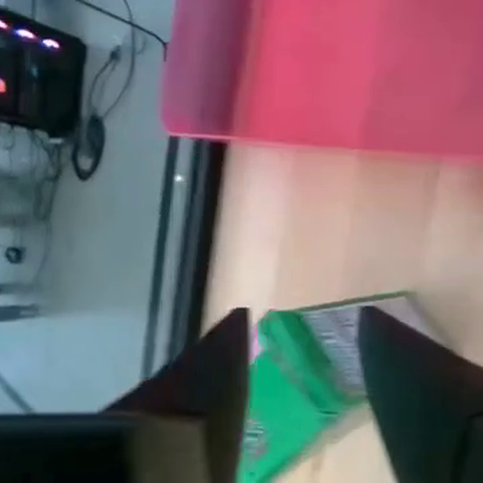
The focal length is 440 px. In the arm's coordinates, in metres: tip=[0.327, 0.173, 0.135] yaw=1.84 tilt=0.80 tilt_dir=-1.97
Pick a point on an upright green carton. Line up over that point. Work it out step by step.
Upright green carton: pixel (293, 383)
Spot straight below the gripper: (457, 307)
Offset right in the picture ≈ -0.019 m
Offset up in the picture ≈ -0.021 m
Picture right, in the arm's axes = (cos(yaw), sin(yaw)) = (cos(1.84), sin(1.84)) = (-0.266, 0.964)
Picture up, in the arm's axes = (-sin(yaw), cos(yaw)) = (-0.964, -0.266)
Move = offset right × picture right + offset up × picture up = -0.019 × (-0.266, 0.964) + (-0.021) × (-0.964, -0.266) = (0.025, -0.013) m
Goal = tip + move = (0.327, 0.173) + (0.025, -0.013) = (0.352, 0.160) m
Length of the move = √(0.025² + (-0.013)²) = 0.028 m
Lined up before moving (within 0.02 m)? 0.028 ≥ 0.02, so no
